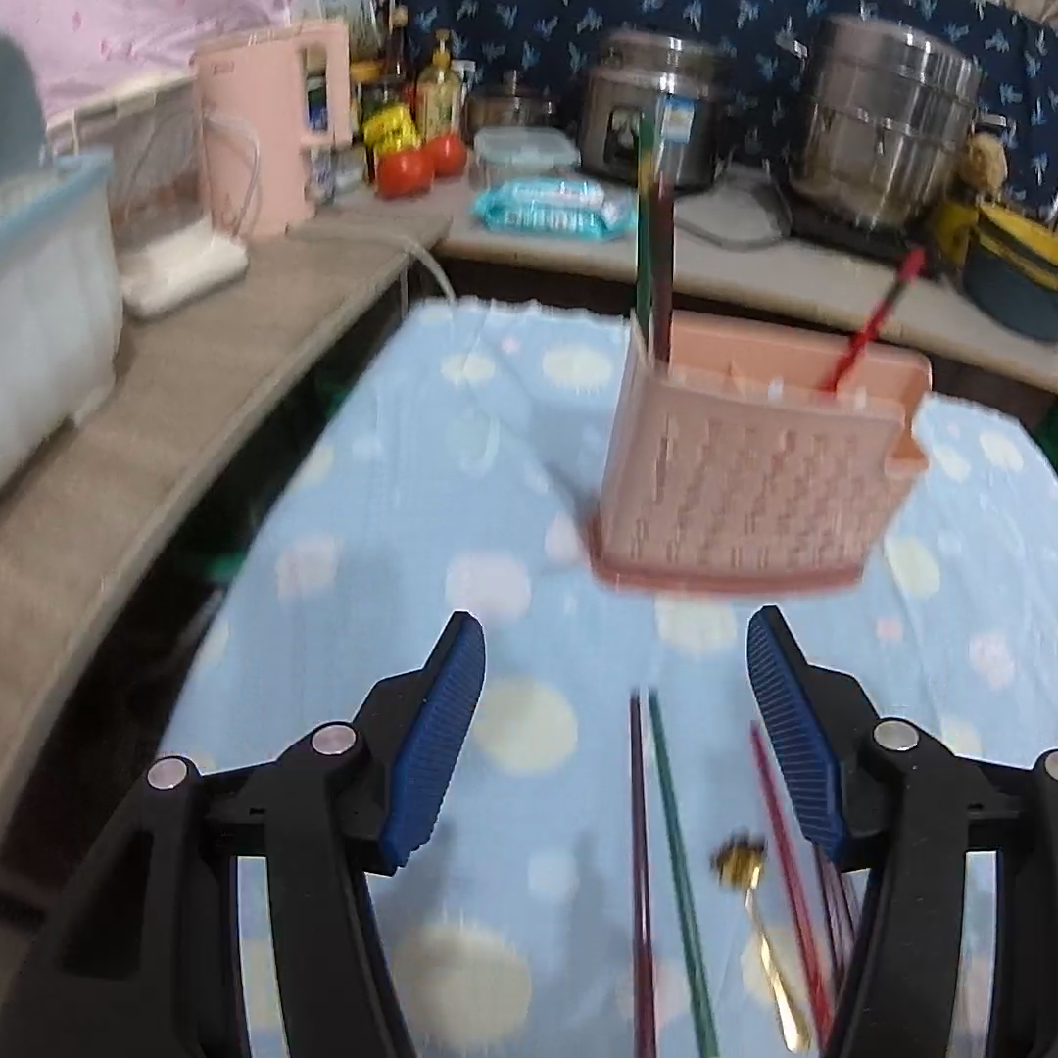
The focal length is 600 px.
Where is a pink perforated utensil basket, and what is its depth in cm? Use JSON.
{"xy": [745, 478], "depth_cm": 30.2}
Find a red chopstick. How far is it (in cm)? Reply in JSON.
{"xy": [771, 796], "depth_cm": 26.6}
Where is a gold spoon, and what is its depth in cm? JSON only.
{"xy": [739, 863], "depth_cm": 23.2}
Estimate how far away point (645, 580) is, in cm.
35.1
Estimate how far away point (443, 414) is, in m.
0.439
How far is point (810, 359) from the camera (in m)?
0.330
